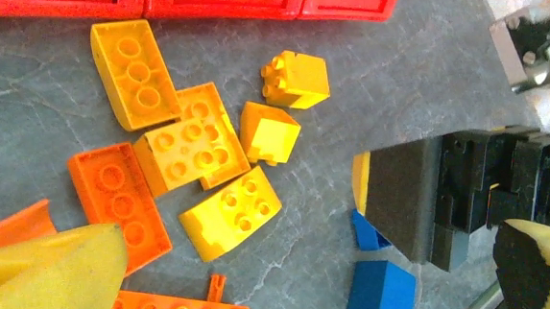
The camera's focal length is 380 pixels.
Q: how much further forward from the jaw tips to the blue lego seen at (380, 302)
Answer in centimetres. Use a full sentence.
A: In the pointing direction, the distance still to close between the jaws and the blue lego seen at (380, 302) is 9.9 cm.
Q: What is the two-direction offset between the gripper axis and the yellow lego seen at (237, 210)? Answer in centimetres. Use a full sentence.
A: The alignment correction needed for the yellow lego seen at (237, 210) in the gripper's own frame is 4.2 cm left and 8.5 cm down.
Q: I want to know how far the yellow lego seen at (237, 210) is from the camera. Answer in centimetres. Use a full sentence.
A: The camera sees the yellow lego seen at (237, 210) at a depth of 22.5 cm.
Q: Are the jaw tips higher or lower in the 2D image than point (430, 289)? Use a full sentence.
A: The jaw tips are higher in the 2D image.
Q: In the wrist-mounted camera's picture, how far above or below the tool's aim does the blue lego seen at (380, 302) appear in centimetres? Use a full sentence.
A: In the gripper's frame, the blue lego seen at (380, 302)'s up/down displacement from the approach line is 15.9 cm down.
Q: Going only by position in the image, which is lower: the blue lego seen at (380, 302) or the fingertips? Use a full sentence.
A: The blue lego seen at (380, 302) is lower in the image.
